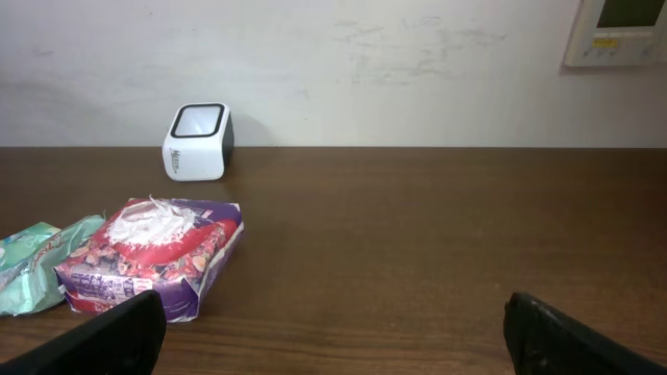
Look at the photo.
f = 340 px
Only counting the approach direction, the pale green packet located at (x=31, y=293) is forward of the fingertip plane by 146 millimeters.
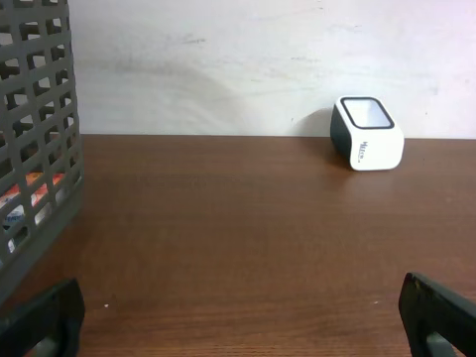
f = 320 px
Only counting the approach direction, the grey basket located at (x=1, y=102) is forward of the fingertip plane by 154 millimeters.
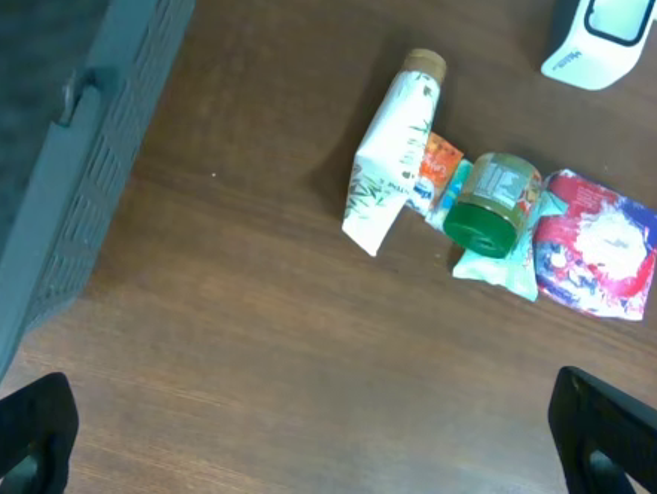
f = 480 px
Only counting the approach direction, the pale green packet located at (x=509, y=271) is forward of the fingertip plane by 342 millimeters.
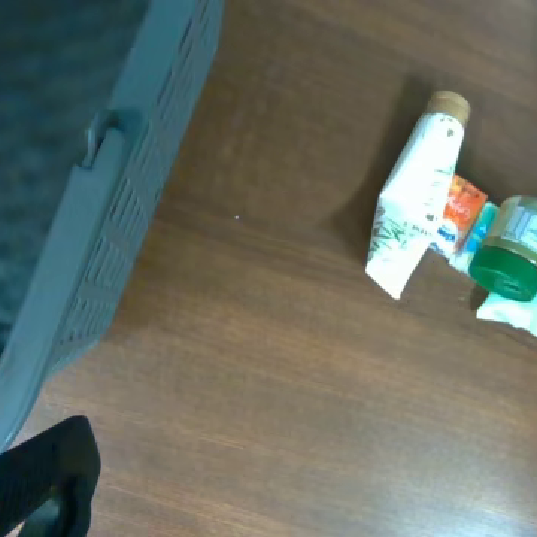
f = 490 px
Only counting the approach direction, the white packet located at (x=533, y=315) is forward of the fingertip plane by 342 millimeters.
